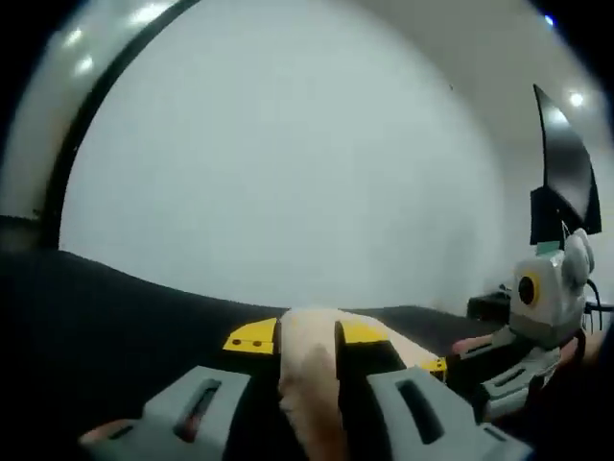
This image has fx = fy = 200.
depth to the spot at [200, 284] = 15.9 inches
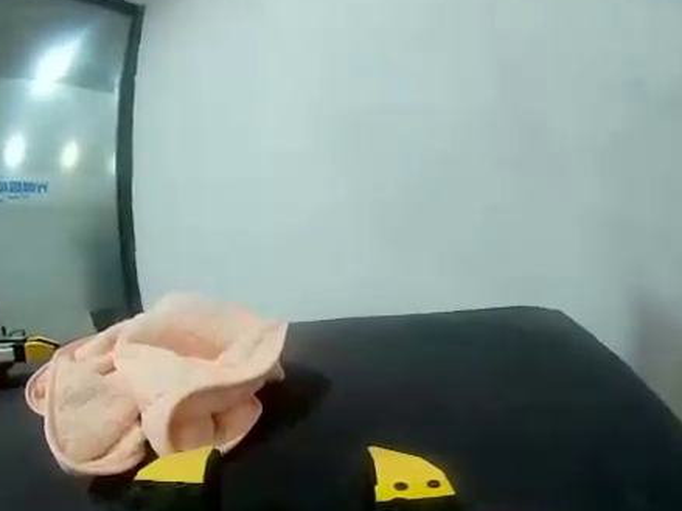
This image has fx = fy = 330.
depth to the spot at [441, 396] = 9.2 inches
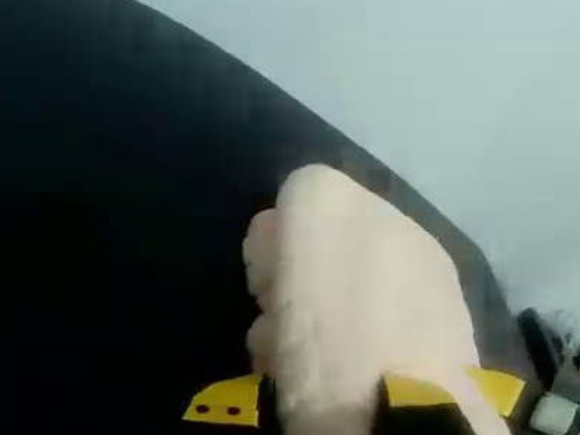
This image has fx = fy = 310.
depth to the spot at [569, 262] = 29.1 inches
